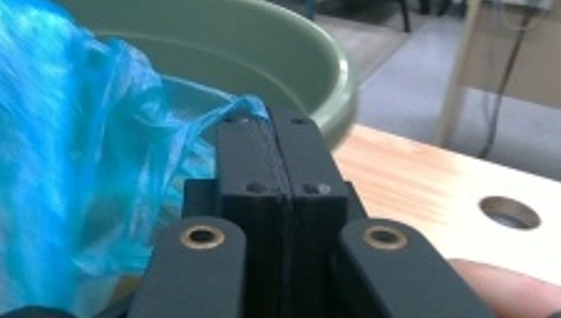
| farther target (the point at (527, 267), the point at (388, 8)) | the point at (388, 8) |
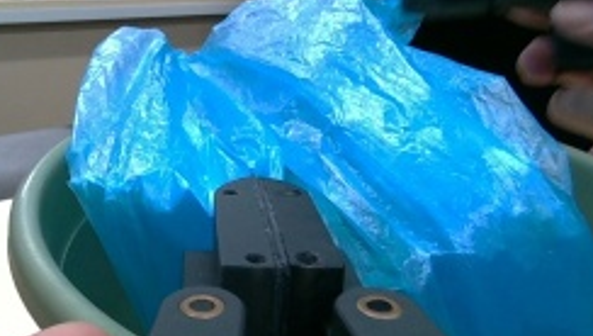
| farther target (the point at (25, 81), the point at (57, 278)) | the point at (25, 81) |
